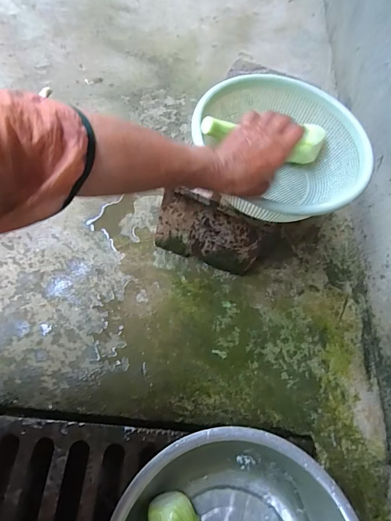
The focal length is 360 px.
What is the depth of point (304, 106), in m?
0.517
